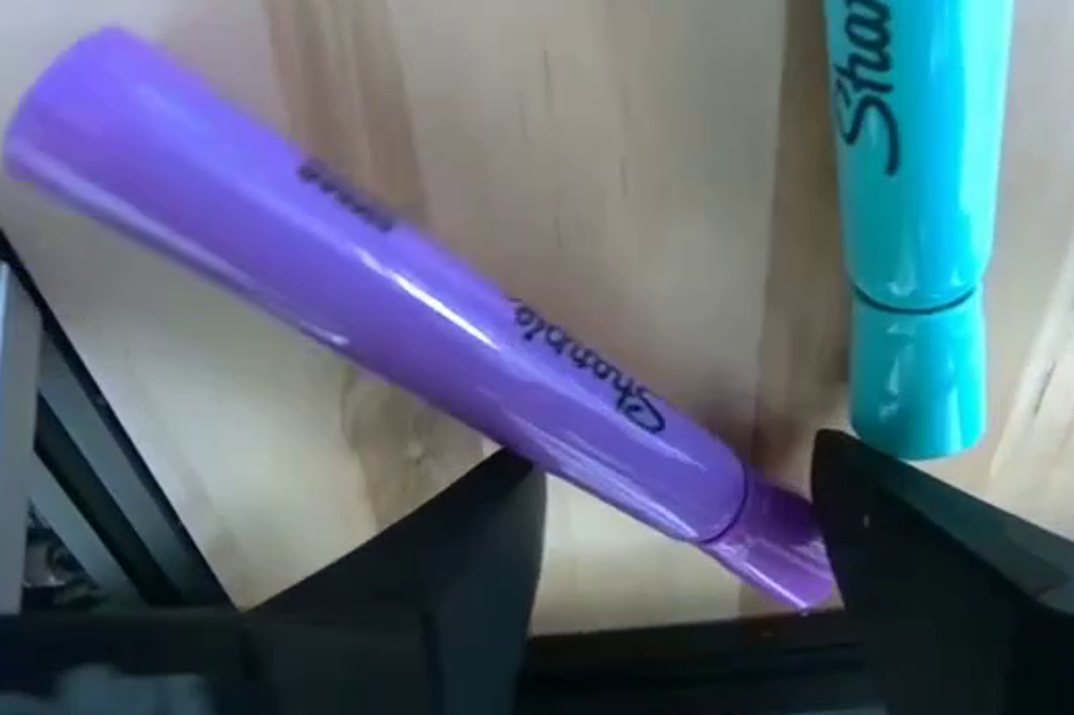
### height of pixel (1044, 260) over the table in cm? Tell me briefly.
It's 0.0 centimetres up.

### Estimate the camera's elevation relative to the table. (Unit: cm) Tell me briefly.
The camera is at 7.6 centimetres.

